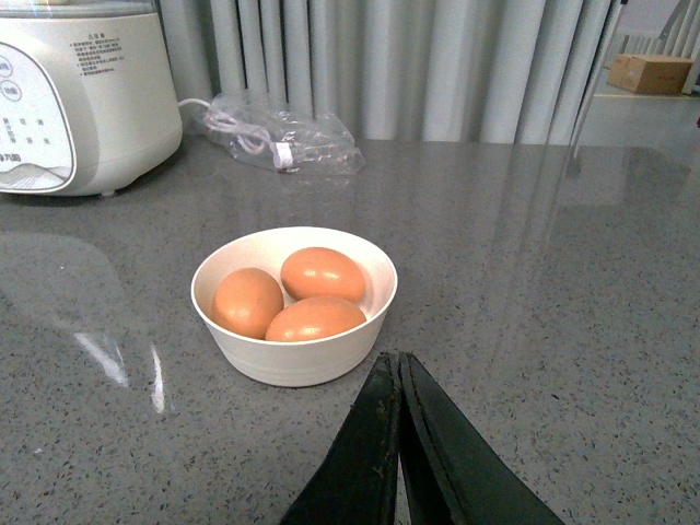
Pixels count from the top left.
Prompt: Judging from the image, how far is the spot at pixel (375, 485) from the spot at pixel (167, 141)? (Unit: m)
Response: 0.520 m.

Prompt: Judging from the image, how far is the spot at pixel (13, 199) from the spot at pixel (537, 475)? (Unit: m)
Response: 0.533 m.

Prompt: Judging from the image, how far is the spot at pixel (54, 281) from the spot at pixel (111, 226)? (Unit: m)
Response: 0.090 m.

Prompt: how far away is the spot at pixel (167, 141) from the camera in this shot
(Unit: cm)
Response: 50.1 cm.

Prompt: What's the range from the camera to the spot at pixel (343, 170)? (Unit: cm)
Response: 53.4 cm.

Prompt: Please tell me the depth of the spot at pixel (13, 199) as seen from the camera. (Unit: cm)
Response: 45.1 cm.

